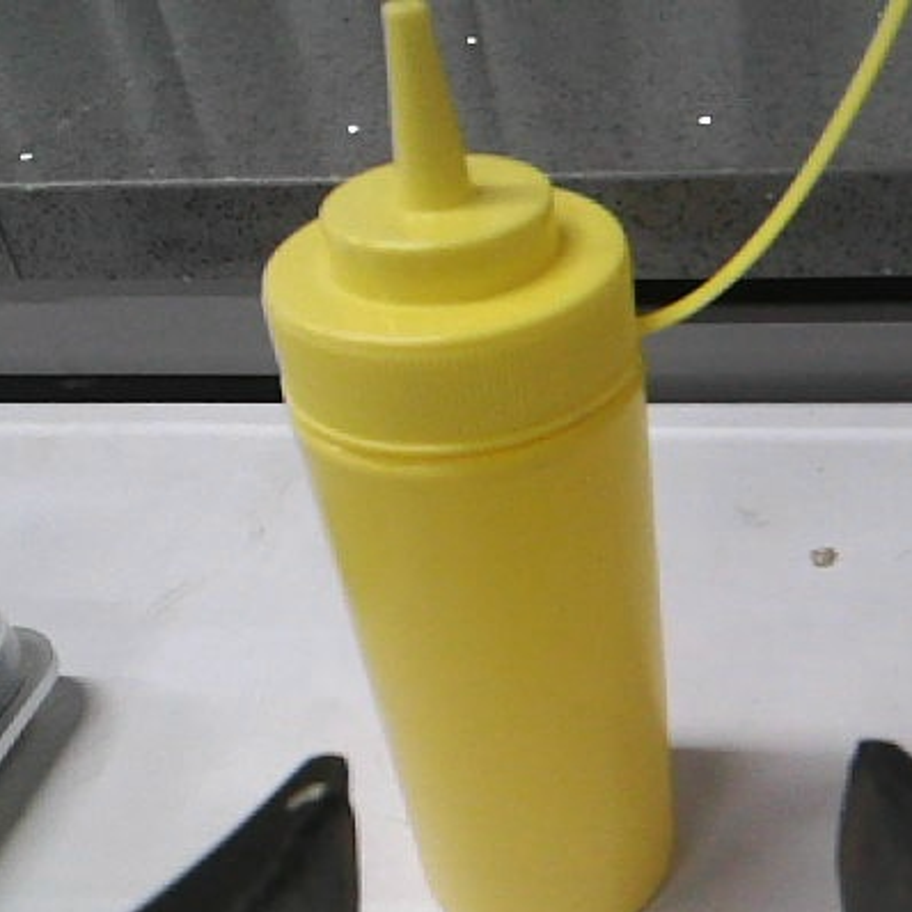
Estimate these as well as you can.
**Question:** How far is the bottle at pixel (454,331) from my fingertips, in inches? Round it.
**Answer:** 3

